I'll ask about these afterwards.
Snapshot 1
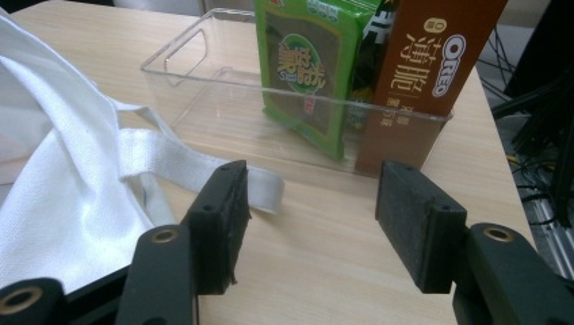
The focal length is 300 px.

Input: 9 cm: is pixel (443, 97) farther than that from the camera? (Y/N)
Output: Y
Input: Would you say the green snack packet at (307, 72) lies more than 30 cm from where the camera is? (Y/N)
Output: N
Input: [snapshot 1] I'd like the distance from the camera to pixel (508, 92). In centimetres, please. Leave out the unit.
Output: 126.1
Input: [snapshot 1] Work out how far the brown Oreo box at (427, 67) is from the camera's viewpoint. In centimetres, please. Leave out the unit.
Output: 18.8
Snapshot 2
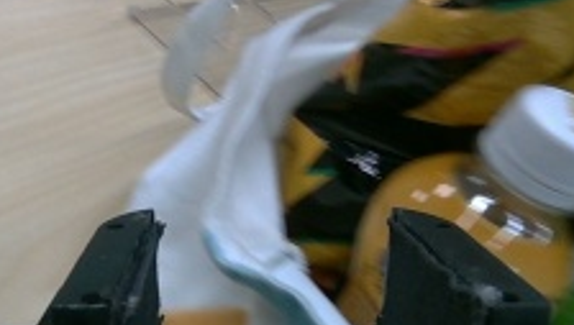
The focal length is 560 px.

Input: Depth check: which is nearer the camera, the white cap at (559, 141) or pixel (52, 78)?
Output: white cap at (559, 141)
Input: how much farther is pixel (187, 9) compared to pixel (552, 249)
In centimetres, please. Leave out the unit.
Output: 32.0
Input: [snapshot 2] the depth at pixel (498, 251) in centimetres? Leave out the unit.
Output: 15.5
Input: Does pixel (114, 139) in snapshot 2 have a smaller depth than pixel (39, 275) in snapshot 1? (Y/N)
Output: N
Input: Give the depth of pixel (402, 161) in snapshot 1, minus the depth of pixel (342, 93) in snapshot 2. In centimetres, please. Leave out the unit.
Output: 3.2
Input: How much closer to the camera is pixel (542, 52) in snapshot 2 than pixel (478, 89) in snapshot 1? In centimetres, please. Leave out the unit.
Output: 18.6
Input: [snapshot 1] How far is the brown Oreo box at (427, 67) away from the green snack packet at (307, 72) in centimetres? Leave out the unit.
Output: 9.2
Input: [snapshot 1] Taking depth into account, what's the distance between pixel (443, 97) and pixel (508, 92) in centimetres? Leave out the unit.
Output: 138.4
